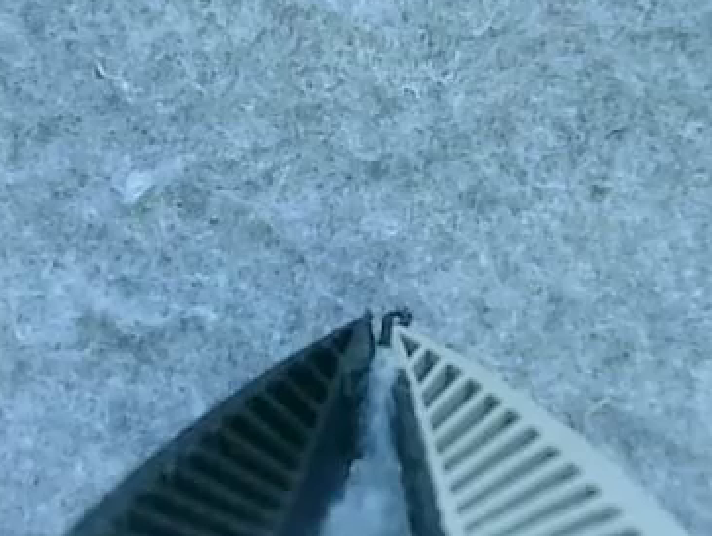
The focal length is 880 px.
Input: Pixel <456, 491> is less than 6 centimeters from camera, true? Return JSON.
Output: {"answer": false}
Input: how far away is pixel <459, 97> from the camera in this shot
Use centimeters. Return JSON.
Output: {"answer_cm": 14.1}
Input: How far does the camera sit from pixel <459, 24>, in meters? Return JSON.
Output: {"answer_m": 0.142}
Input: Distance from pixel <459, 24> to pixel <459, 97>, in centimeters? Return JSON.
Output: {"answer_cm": 1.2}
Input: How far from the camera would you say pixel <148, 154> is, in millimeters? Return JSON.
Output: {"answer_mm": 153}
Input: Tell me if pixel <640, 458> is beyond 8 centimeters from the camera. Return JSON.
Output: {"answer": true}
